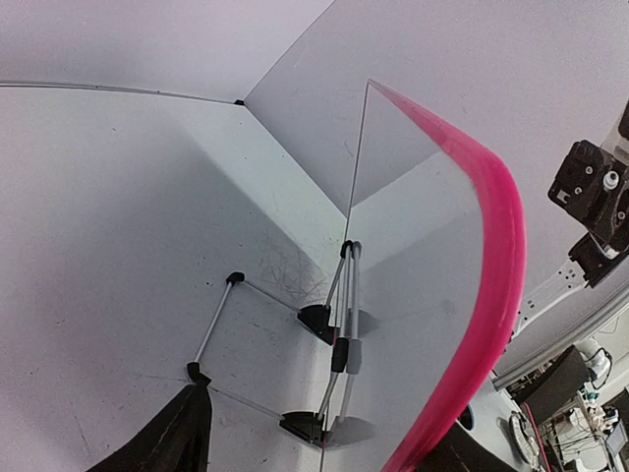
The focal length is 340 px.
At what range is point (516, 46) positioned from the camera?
0.588 m

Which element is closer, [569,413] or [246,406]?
[246,406]

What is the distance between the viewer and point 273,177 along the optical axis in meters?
0.662

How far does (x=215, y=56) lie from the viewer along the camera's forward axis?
2.056 ft

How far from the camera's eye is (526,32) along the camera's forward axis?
1.868 ft

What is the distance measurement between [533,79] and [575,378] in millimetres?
1276

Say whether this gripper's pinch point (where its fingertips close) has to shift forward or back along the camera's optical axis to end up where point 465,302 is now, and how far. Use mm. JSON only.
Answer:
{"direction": "back", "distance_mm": 38}

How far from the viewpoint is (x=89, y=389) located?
19.1 centimetres

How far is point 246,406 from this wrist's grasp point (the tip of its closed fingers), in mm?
225

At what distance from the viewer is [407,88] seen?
0.712 metres

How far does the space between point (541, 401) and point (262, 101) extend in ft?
4.923

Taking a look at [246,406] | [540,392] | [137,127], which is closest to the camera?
[246,406]

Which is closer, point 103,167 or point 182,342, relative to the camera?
point 182,342

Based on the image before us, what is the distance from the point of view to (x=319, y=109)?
79.9 centimetres

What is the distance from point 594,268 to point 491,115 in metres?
0.401

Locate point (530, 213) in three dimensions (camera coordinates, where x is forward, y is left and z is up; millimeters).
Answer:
(664, -525, 38)

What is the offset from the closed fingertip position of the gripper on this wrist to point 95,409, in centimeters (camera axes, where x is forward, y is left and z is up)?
(9.1, 15.2, -7.7)

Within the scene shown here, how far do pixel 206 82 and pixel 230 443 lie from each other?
2.290ft

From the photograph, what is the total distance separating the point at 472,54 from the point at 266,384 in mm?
773

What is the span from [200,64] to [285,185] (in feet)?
1.030

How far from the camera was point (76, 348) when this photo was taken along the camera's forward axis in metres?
0.203

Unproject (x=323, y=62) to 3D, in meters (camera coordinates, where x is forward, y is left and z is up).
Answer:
(0.768, -0.045, 0.420)

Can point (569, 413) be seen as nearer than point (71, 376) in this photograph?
No

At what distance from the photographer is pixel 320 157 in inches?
32.50

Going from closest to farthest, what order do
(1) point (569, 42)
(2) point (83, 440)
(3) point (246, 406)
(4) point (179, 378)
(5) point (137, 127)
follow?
(2) point (83, 440), (4) point (179, 378), (3) point (246, 406), (5) point (137, 127), (1) point (569, 42)

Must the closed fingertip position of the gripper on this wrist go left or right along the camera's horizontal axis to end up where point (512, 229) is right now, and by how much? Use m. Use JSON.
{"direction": "right", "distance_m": 0.033}

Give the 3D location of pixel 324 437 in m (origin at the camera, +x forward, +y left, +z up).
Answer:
(0.287, -0.018, -0.204)
